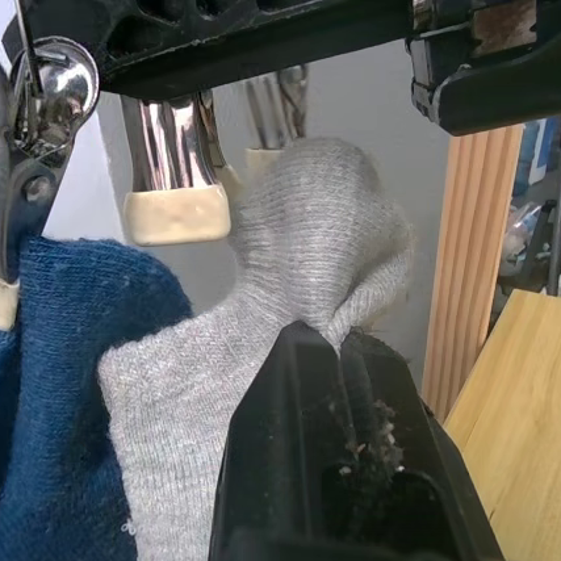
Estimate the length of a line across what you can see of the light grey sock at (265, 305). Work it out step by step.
Real span: about 8.2 cm
Opposite edges: (131, 515), (363, 153)
Span in pixels = sqrt((363 - 131)^2 + (515 - 153)^2) = 430 px
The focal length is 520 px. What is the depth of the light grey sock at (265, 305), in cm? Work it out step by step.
Depth = focal length * real span / span in pixels = 520 * 8.2 / 430 = 9.9 cm
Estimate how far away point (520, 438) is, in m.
0.325
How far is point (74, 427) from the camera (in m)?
0.101
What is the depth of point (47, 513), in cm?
10.3
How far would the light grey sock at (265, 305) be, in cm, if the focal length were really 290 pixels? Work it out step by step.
Depth = focal length * real span / span in pixels = 290 * 8.2 / 430 = 5.5 cm
